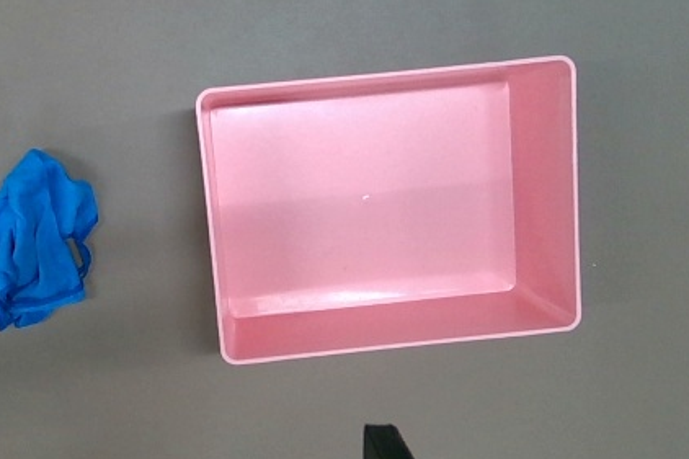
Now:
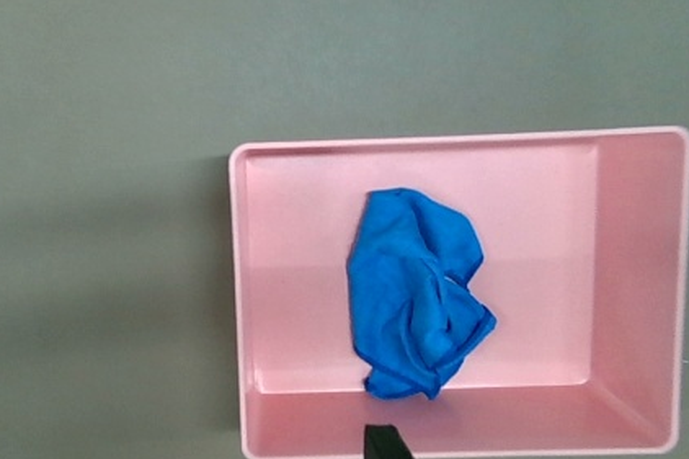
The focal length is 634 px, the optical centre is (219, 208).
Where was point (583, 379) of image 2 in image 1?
[511, 286]
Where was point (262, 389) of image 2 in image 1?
[236, 314]
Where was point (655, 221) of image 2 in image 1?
[554, 138]
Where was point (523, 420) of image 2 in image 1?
[460, 318]
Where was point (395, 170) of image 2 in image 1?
[340, 113]
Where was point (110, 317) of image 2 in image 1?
[99, 260]
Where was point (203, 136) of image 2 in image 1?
[172, 93]
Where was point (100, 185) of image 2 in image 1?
[83, 142]
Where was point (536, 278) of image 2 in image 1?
[466, 200]
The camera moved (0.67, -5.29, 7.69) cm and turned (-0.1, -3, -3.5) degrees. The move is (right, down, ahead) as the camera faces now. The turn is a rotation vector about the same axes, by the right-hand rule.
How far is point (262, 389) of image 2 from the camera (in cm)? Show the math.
In image 1: (236, 314)
Lens distortion: small
Corrected for the turn = (236, 314) rotated by (0.1, 3, 3.5) degrees = (263, 315)
Shift in y = 315 - 389 = -74 px
Pixels from centre = 315 - 208 = 107 px
Depth = (focal length * move down - pixels from centre * move ahead) / shift = (634 * (-5.29) - 107 * 7.69) / (-74) = (-3353.86 - 822.83) / (-74) = -4176.69 / (-74) = 56.4 cm
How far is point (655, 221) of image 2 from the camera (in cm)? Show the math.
In image 1: (554, 138)
Lens distortion: small
Corrected for the turn = (554, 138) rotated by (0.1, 3, 3.5) degrees = (602, 157)
Shift in y = 157 - 221 = -64 px
Pixels from centre = 157 - 208 = -51 px
Depth = (focal length * move down - pixels from centre * move ahead) / shift = (634 * (-5.29) - (-51) * 7.69) / (-64) = (-3353.86 - (-392.19)) / (-64) = -2961.67 / (-64) = 46.3 cm
